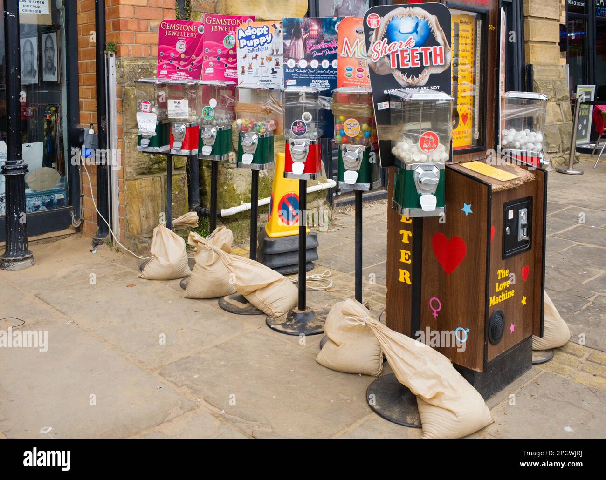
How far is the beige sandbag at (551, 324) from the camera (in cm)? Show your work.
Endpoints: (547, 294), (533, 350)
Real size ≈ 34.2 cm
Size in the image = √((547 − 533)² + (350 − 294)²) = 58 px
Focal length ≈ 640 px
Depth = focal length × real size ÷ size in the image = 640 × 34.2 ÷ 58 = 377.4 cm
